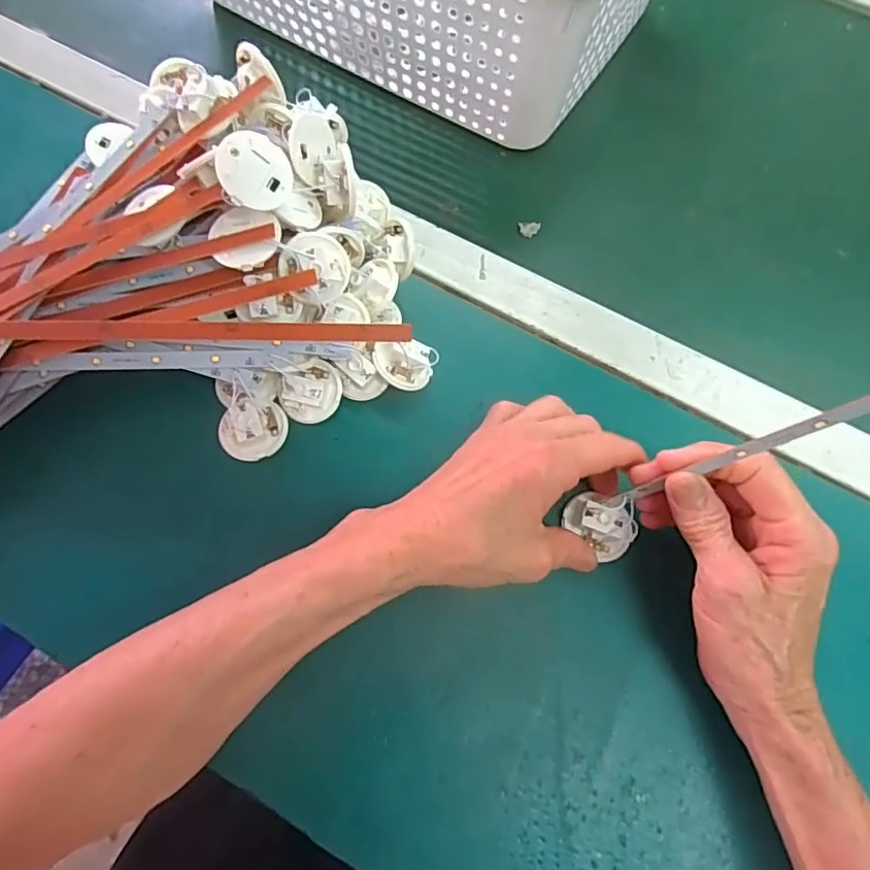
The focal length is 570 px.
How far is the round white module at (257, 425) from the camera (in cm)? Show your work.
Endpoints: (217, 429), (288, 429)
Actual span ≈ 4.0 cm
Span in pixels = 288 − 217 = 71 px
Distance = focal length × actual span / span in pixels = 570 × 4.0 / 71 = 32.1 cm
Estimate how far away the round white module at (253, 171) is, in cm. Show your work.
Endpoints: (252, 131), (252, 210)
Actual span ≈ 4.0 cm
Span in pixels = 210 − 131 = 79 px
Distance = focal length × actual span / span in pixels = 570 × 4.0 / 79 = 28.9 cm
